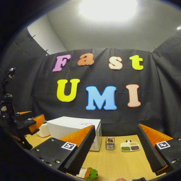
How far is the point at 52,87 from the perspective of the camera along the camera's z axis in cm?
105.9

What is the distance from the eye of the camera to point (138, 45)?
1.879 m

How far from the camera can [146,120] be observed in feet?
2.230

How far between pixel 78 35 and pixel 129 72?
2.167 meters

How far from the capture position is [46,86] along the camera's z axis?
1.086 metres

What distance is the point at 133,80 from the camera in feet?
2.825

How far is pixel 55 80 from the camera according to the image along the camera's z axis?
1076mm

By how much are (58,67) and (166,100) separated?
4.885 ft

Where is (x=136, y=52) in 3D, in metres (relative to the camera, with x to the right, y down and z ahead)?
(0.664, -0.693, 0.972)

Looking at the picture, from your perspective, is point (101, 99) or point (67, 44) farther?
point (67, 44)

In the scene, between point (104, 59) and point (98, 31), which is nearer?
point (104, 59)

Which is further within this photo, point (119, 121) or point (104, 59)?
point (104, 59)

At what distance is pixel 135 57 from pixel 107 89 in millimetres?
692

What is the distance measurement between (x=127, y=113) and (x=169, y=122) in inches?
19.24

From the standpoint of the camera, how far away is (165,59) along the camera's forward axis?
56.1cm

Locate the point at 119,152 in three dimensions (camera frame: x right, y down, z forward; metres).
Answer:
(0.156, 0.508, 0.393)

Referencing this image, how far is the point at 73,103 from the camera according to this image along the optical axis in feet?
3.123

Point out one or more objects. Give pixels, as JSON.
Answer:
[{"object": "small wire basket", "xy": [110, 143]}, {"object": "food", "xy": [88, 173]}]
